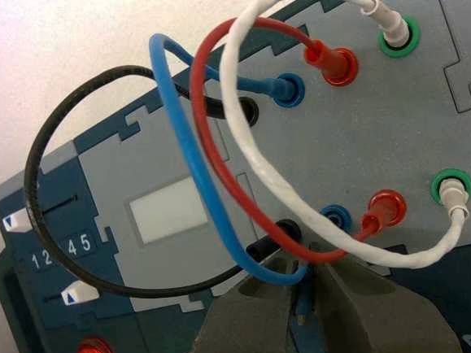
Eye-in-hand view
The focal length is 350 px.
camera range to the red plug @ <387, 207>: 13 cm
